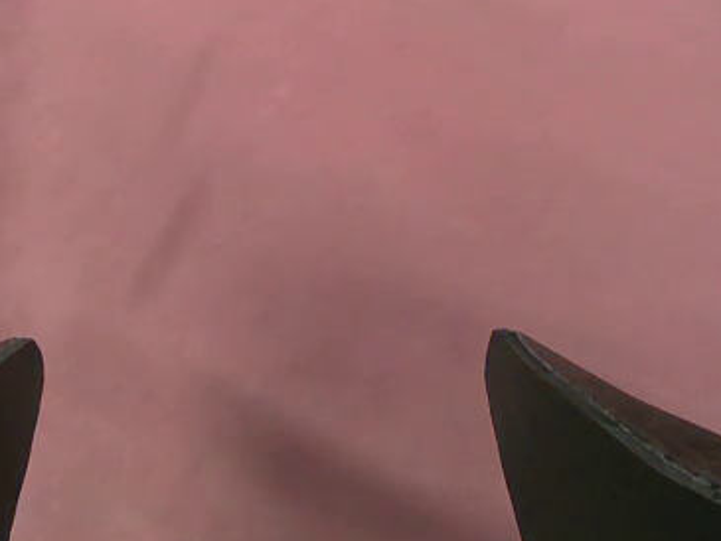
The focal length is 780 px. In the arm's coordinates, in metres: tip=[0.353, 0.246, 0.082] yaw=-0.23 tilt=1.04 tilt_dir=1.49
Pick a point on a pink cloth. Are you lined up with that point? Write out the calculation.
Pink cloth: at (247, 89)
Where the gripper would land if it went straight down: (319, 356)
Gap right in the image ~ -0.016 m
Gap up in the image ~ 0.070 m
Image right, in the arm's axes = (cos(yaw), sin(yaw)) = (cos(-0.23), sin(-0.23)) = (0.974, -0.228)
Image up, in the arm's axes = (-sin(yaw), cos(yaw)) = (0.228, 0.974)
Move = gap right * image right + gap up * image up = -0.016 * (0.974, -0.228) + 0.070 * (0.228, 0.974) = (0.000, 0.072) m
Goal = tip + move = (0.353, 0.246) + (0.000, 0.072) = (0.353, 0.318) m
Distance to move = sqrt(0.000**2 + 0.072**2) = 0.072 m
Lined up (within 0.02 m)? 0.072 >= 0.02, so no
